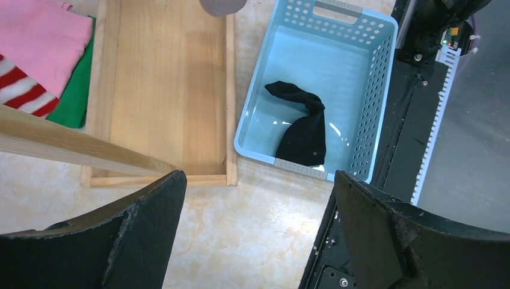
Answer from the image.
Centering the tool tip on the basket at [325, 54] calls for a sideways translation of 12.7cm to the right.
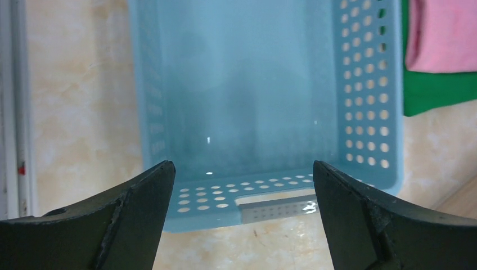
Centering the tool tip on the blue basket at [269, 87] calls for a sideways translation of 2.9cm to the right.
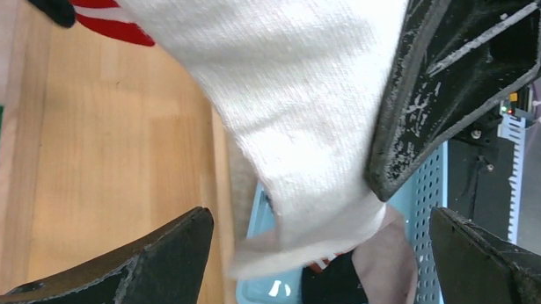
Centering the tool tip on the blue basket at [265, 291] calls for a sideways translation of 6.3cm to the left.
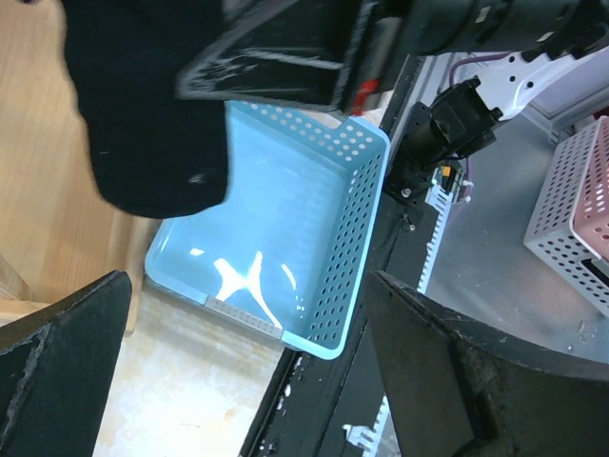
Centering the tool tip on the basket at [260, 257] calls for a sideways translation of 1.7cm to the right.
